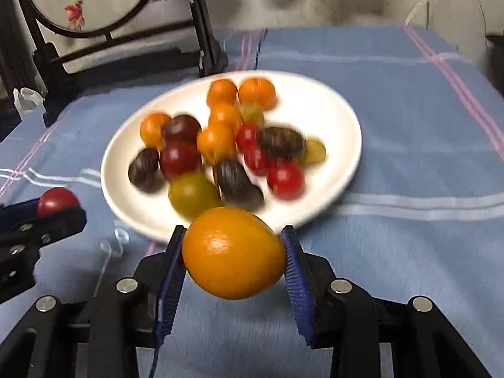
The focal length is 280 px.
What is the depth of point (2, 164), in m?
0.383
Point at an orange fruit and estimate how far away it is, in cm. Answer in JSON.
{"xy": [234, 253], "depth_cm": 9.4}
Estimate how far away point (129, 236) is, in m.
0.234
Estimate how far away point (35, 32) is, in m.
0.411
